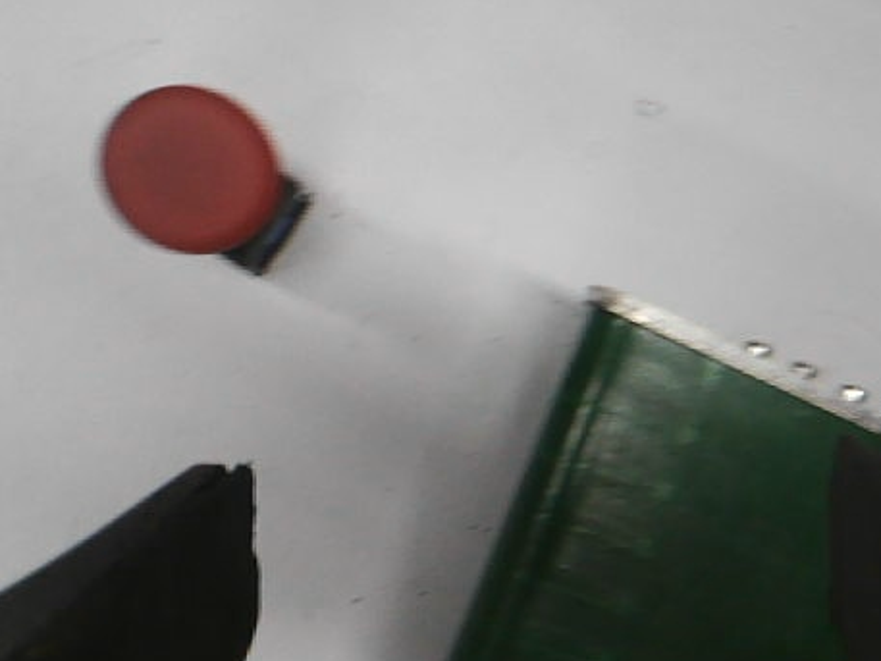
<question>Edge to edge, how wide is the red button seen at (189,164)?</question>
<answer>About 1.5 in, judging by the image.</answer>
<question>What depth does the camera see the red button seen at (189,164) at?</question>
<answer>Maybe 8.3 in.</answer>
